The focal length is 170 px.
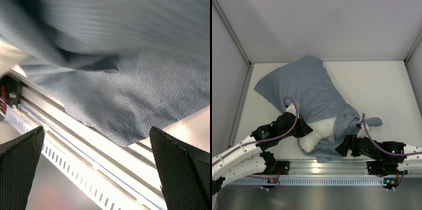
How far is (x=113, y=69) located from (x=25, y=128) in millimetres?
268

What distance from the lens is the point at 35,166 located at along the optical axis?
127 millimetres

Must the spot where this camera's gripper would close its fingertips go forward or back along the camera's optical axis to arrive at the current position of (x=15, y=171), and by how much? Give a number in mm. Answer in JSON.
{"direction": "back", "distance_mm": 52}

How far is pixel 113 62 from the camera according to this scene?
0.21 m

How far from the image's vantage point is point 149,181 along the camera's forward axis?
0.702 ft

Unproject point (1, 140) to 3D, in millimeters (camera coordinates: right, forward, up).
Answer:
(-288, 464, -99)

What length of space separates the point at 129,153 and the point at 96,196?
0.10m

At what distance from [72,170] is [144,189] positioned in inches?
5.29

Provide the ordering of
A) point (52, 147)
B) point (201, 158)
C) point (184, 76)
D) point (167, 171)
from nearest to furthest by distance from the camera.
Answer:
point (201, 158) → point (167, 171) → point (184, 76) → point (52, 147)

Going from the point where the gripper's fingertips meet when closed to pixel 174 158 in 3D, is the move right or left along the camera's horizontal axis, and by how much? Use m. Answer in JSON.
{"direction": "right", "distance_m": 0.049}

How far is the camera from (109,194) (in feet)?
0.83

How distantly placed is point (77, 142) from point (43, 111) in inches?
3.96

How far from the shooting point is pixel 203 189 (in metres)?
0.07

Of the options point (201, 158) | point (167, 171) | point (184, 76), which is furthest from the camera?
point (184, 76)

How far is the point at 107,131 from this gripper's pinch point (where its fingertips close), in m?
0.10

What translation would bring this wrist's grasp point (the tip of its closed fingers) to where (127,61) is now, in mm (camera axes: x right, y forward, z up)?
(34, 59, 73)

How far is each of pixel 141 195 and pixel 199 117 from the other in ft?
0.41

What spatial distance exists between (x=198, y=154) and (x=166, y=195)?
0.04 m

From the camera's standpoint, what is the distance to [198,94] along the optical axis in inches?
6.79

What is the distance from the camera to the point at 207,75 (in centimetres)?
16.6

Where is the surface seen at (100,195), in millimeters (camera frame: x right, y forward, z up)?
(-8, 265, -140)

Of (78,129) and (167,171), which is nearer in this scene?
(167,171)

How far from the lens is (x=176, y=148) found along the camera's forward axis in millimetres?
101

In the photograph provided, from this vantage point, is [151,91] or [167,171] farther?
[151,91]

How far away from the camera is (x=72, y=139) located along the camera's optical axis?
0.29 meters

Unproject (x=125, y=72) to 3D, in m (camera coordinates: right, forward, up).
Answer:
(0.025, 0.211, 0.040)
